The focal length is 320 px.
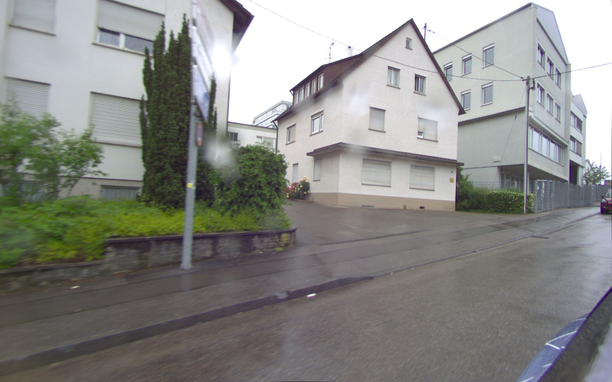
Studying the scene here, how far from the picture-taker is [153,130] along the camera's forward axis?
25.3ft

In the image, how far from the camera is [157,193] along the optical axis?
25.2 feet

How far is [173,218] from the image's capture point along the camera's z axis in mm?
6100

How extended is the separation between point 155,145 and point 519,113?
2619 cm

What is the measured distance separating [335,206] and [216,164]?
10297mm

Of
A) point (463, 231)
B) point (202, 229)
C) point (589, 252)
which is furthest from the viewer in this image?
point (463, 231)

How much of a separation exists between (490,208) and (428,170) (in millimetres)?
4920

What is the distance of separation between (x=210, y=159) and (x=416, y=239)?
6088 millimetres

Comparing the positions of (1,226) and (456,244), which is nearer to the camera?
(1,226)

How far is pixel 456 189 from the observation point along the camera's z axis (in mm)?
21741

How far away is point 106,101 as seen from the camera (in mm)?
9403

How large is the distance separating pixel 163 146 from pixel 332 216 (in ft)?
24.6

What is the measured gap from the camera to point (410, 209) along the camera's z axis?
18167 millimetres

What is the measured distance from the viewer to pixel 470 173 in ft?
75.8

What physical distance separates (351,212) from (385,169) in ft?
19.7

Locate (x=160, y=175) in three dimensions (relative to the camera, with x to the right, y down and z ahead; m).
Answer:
(-3.40, -0.27, 7.61)

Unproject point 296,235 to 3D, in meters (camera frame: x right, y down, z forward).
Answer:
(-0.14, 1.21, 8.36)

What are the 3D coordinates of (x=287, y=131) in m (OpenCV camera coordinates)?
(-1.18, -4.35, 25.50)

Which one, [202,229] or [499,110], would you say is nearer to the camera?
[202,229]

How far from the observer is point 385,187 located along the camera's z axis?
1918 cm

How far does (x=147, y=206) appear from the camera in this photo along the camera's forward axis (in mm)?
7087

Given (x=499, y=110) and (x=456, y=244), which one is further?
(x=499, y=110)

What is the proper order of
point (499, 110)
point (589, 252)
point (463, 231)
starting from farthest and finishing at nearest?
point (499, 110)
point (463, 231)
point (589, 252)
